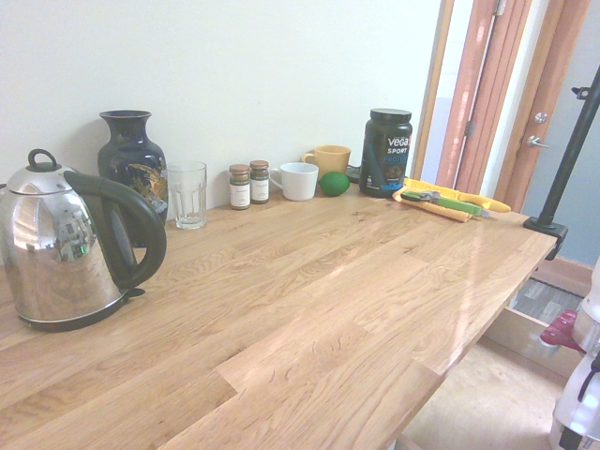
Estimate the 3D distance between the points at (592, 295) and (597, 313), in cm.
2.3
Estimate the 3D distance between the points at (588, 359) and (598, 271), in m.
0.113
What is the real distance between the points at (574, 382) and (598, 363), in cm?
3.5
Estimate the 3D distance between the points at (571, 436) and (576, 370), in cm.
15.1
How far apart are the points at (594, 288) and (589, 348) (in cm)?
7.7
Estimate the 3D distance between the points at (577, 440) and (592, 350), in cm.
15.7
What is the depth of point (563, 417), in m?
0.444
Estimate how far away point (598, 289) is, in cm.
44.5
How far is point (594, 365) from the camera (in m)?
0.428
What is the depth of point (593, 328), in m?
0.451
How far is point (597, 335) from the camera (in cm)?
44.8
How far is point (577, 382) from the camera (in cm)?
43.3
